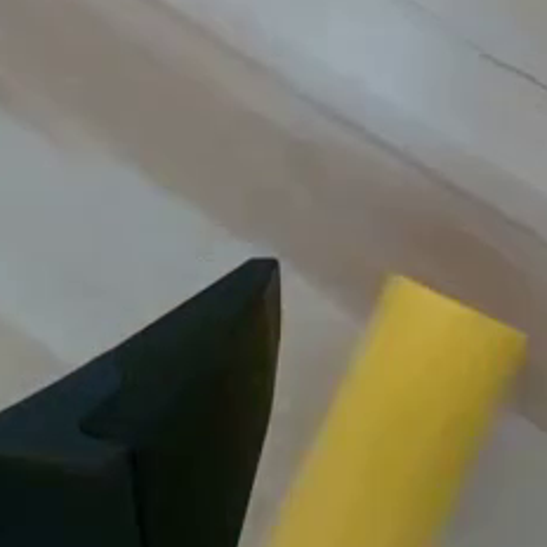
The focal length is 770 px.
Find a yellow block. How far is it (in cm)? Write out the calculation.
Location: (368, 508)
Edge pixels: (326, 423), (461, 485)
Size in pixels = √((461 − 326)² + (485 − 423)²) = 149 px
Real size ≈ 2.8 cm
Depth = focal length × real size / size in pixels = 770 × 2.8 / 149 = 14.5 cm
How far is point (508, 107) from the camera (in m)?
0.176
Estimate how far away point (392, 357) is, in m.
0.148
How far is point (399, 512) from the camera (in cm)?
14.0
